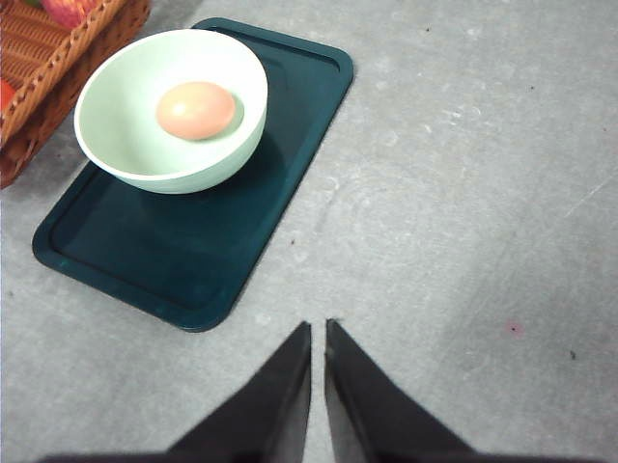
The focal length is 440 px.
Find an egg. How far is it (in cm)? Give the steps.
Location: (195, 110)
Endpoints: (156, 110), (236, 110)
Apparent span = 236 − 156 = 80 px
True span ≈ 6.0 cm
Distance from the camera = focal length × true span / apparent span = 440 × 6.0 / 80 = 33.0 cm
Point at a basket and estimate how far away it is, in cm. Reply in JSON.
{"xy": [58, 68], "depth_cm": 31.5}
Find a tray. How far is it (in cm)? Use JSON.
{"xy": [281, 164], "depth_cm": 34.4}
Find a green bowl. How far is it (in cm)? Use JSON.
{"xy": [126, 159], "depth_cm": 31.8}
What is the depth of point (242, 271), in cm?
30.4
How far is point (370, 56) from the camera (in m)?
0.390
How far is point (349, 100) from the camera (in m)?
0.371
